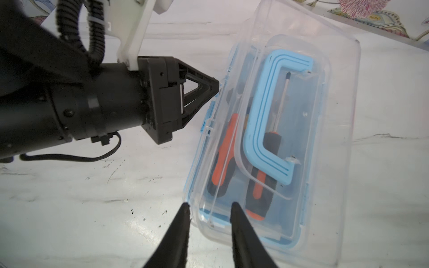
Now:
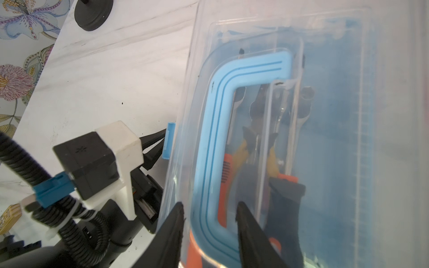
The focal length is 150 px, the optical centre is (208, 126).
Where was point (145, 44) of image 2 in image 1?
[161, 43]
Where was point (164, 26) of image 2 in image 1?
[181, 32]
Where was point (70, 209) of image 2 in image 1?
moved
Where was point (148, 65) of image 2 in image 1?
hidden
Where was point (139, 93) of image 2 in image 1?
hidden
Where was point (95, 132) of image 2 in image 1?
moved
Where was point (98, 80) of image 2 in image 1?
hidden
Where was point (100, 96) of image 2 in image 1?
hidden
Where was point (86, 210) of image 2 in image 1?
moved
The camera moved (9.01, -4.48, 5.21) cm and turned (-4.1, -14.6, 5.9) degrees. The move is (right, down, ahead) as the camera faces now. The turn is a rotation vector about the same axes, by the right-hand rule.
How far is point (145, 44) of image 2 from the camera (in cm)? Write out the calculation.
Same point in image 1: (161, 43)
Lens distortion: small, but non-square pixels can throw off triangulation
Estimated depth ≈ 30.9 cm
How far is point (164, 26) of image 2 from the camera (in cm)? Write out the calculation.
Same point in image 1: (181, 32)
Lens distortion: small, but non-square pixels can throw off triangulation
Estimated depth ≈ 30.1 cm
